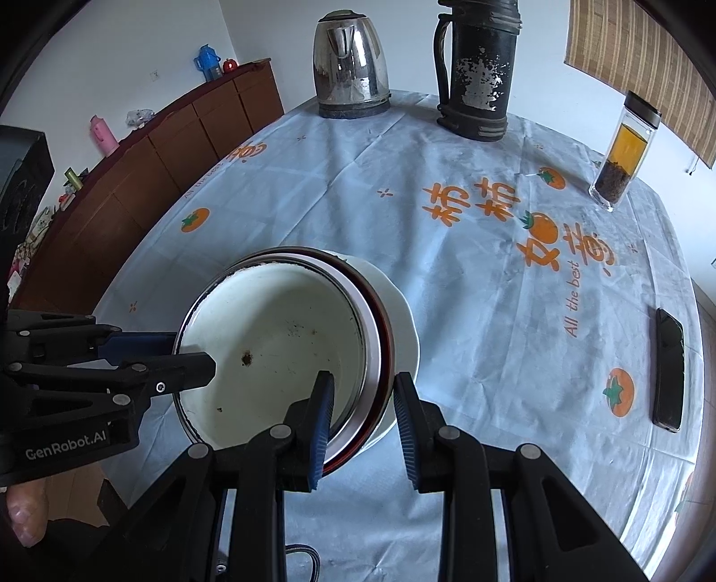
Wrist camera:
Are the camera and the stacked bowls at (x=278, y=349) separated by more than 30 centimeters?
No

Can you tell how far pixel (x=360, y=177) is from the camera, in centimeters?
Approximately 35.2 centimeters

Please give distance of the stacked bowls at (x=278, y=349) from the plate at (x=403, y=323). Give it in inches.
Approximately 3.6 inches

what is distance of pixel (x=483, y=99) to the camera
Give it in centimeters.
Approximately 32.0 centimeters

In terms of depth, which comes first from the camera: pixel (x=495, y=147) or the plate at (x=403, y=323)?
The plate at (x=403, y=323)

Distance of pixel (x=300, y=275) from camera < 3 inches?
No

